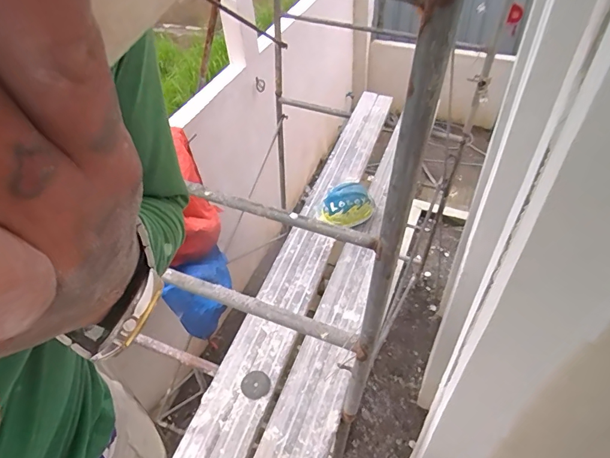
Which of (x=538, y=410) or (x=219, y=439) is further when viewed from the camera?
(x=219, y=439)

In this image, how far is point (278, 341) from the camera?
1.55 m

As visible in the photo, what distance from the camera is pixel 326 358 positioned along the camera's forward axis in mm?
1502

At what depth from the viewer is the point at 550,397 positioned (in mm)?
887

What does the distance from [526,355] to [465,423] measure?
1.162 ft

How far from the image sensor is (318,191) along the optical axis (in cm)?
217.5

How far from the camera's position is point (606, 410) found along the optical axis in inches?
31.78

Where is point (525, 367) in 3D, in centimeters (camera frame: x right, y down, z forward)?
(48.1, 30.3, 92.1)

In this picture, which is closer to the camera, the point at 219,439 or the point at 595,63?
the point at 595,63

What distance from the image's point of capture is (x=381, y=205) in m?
2.08

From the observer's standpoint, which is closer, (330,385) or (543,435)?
(543,435)

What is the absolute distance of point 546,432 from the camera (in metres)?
0.94

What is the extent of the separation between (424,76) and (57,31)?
50.6 centimetres

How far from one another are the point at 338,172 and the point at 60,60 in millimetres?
2292

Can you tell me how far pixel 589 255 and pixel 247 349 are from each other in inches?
45.17

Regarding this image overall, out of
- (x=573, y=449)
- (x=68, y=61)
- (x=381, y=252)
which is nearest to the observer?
(x=68, y=61)

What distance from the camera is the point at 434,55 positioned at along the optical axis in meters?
0.49

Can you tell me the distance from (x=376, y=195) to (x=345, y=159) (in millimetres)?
393

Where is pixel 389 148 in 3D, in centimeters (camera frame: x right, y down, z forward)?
(46.0, -43.7, 230.3)

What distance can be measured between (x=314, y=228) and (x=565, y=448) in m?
0.74

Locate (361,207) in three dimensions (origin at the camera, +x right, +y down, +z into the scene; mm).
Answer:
(257, -99, 1912)

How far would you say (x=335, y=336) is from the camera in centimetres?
104.8

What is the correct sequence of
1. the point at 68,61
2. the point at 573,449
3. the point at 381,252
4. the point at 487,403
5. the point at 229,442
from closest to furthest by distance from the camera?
1. the point at 68,61
2. the point at 381,252
3. the point at 573,449
4. the point at 487,403
5. the point at 229,442
